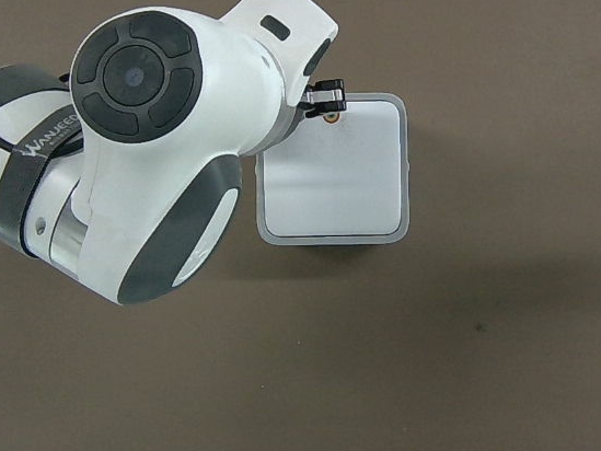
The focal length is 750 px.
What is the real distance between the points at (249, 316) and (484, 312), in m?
0.26
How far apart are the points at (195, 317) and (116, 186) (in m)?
0.48
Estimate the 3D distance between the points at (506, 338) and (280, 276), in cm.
26.2
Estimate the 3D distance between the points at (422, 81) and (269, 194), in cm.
24.3
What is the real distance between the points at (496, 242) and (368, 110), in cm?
23.8
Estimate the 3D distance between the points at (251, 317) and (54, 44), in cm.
39.1
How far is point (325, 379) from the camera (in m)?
0.83
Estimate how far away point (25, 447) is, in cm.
81.6
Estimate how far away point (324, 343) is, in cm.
83.5
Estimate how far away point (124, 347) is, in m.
0.84
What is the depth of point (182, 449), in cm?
81.7
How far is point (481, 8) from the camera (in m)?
0.88
